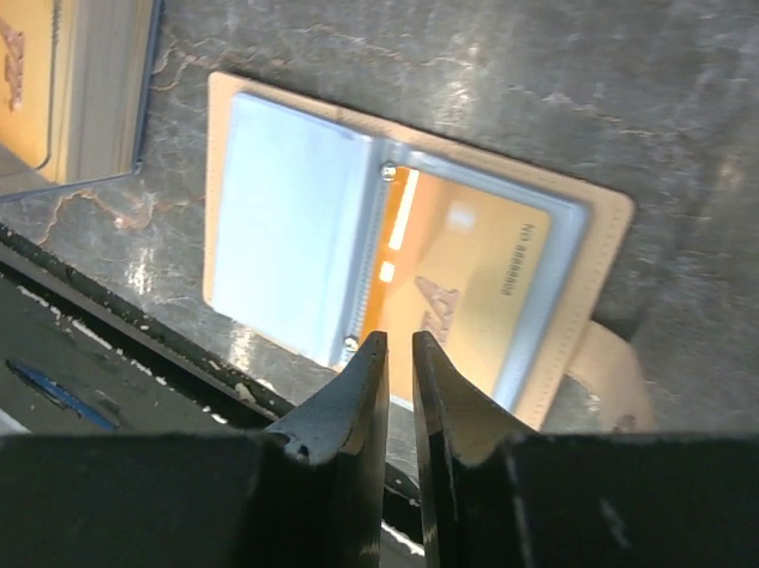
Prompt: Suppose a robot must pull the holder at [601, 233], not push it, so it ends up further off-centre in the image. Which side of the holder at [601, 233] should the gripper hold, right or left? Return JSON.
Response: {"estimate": "right"}

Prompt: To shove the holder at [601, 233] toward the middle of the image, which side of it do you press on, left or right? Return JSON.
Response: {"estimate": "right"}

